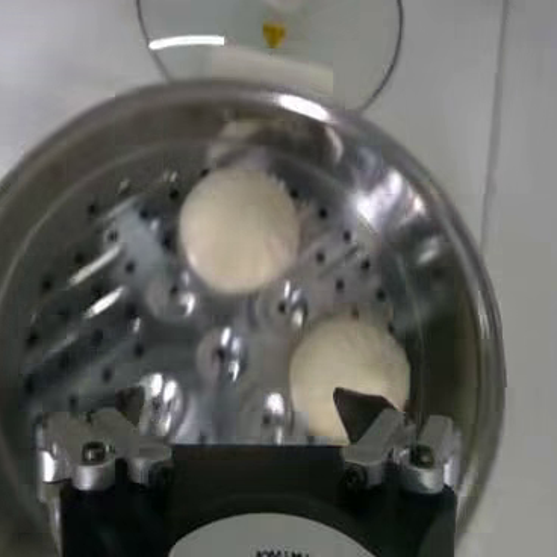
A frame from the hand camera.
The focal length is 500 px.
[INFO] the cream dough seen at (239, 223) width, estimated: 8 centimeters.
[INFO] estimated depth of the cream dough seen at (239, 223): 30 centimeters.
